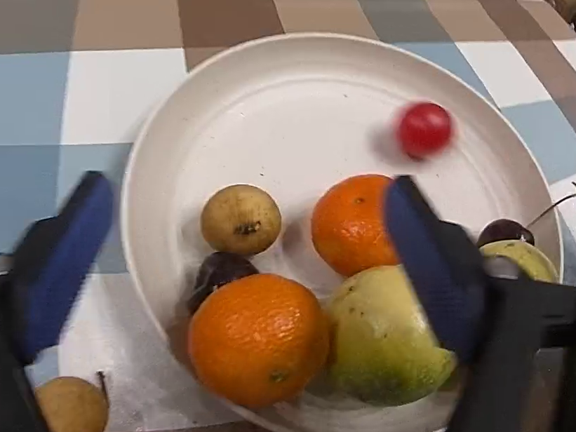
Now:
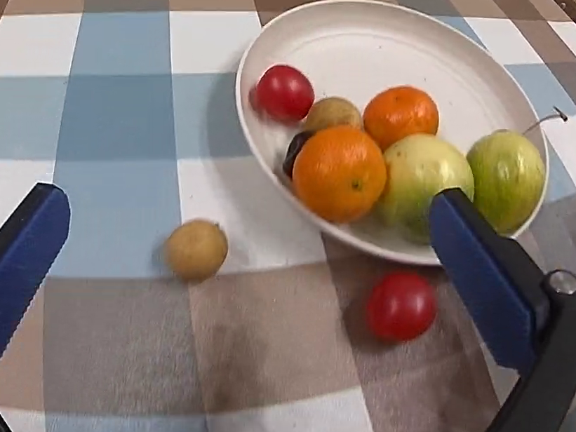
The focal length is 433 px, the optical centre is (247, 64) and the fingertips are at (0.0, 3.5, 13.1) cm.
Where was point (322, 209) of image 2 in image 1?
[231, 395]
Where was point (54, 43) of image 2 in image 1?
out of view
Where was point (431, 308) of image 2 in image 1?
out of view
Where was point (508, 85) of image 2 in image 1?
[517, 150]
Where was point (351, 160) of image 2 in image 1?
[270, 346]
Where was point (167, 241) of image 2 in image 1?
[35, 394]
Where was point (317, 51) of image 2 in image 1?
[261, 106]
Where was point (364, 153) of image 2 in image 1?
[293, 325]
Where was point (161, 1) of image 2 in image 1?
[64, 37]
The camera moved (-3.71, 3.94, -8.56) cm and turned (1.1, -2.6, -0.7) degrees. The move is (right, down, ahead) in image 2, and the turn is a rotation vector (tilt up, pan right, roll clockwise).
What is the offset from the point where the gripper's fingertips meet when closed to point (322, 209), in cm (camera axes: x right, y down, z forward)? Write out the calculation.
In image 1: (231, 395)
Lens distortion: too large to triangulate
Depth ~ 19.3 cm
Right of the camera ~ 3.5 cm
Down from the camera ~ 6.8 cm
From the fingertips = (right, down, depth) - fingertips = (3.5, 6.8, 19.3) - (0.0, 3.5, 13.1) = (3.5, 3.3, 6.2) cm
Between the fingers? no
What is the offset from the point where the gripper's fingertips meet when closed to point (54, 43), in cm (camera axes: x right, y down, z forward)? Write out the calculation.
In image 1: out of view, so can't triangulate
Depth ~ 31.1 cm
Right of the camera ~ -15.0 cm
Down from the camera ~ -1.7 cm
From the fingertips = (right, down, depth) - fingertips = (-15.0, -1.7, 31.1) - (0.0, 3.5, 13.1) = (-15.0, -5.2, 18.0) cm
Between the fingers? no
